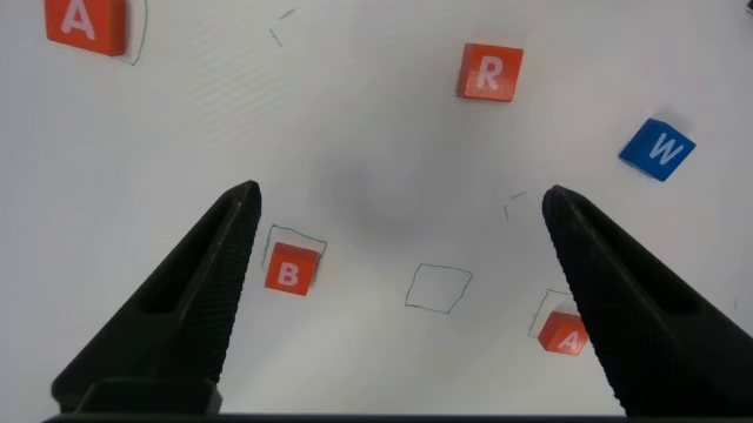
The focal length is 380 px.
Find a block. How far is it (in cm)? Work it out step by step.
Pixel: (660, 147)
Endpoints: (636, 134), (676, 166)
Span in the image = sqrt((676 - 636)^2 + (166 - 134)^2) = 51 px
Real span: about 3.2 cm
Depth = focal length * real span / span in the image = 380 * 3.2 / 51 = 23.8 cm
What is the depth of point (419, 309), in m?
0.295
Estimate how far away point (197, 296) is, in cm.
7.9
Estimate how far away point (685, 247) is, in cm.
28.9
